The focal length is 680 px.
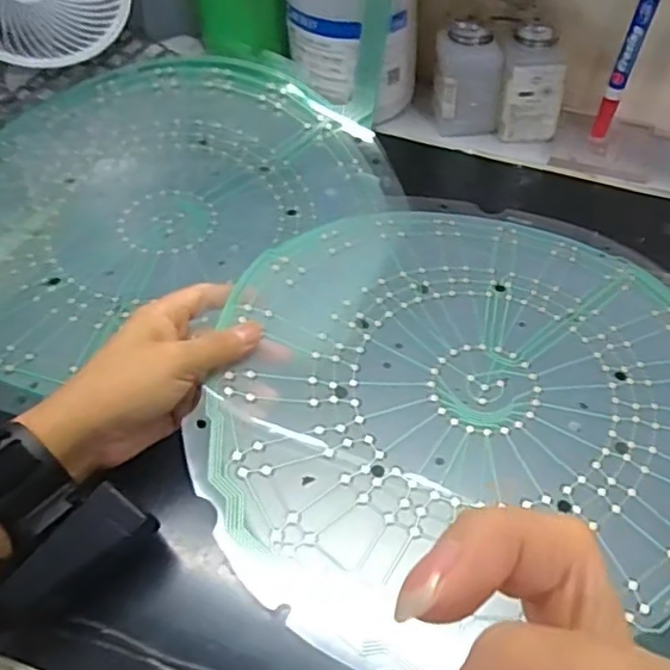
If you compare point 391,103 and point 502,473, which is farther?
point 391,103

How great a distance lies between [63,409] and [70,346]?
130 millimetres

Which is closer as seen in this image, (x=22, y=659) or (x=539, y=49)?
(x=22, y=659)

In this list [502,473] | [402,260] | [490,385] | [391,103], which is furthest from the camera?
[391,103]

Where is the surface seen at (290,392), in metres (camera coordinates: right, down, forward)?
(-0.026, 0.036, 0.425)

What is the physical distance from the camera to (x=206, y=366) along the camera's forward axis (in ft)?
1.30

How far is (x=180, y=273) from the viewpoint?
0.51 m

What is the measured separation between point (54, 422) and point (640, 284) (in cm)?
40.0

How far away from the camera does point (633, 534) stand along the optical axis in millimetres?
361

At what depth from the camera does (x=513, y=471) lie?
393mm

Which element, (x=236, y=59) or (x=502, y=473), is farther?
(x=236, y=59)

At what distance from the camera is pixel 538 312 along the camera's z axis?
479 millimetres

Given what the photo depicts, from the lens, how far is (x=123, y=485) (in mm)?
384

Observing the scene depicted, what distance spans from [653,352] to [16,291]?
44.5cm

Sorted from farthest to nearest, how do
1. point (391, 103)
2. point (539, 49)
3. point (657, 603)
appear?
point (391, 103) > point (539, 49) > point (657, 603)

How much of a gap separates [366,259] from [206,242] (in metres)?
0.13

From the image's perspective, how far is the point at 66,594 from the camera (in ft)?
1.12

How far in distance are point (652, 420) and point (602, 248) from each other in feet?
0.54

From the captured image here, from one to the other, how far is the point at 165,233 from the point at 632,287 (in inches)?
14.11

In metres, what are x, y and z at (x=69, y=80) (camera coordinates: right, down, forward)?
(-0.222, -0.216, 0.625)

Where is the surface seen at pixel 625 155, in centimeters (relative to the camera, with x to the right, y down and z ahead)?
(26.3, -16.3, 58.7)

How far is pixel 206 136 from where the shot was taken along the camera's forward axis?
60.5cm

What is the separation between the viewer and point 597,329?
1.523ft
